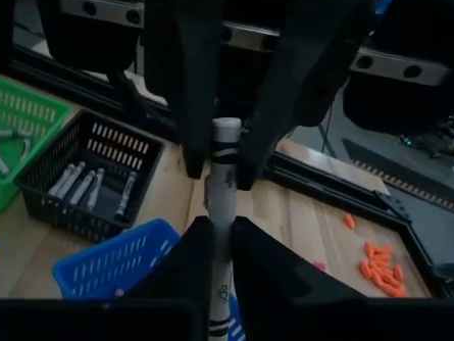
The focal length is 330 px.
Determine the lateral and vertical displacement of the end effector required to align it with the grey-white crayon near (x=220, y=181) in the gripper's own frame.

Move the gripper 0.2 cm to the left and 2.0 cm up.

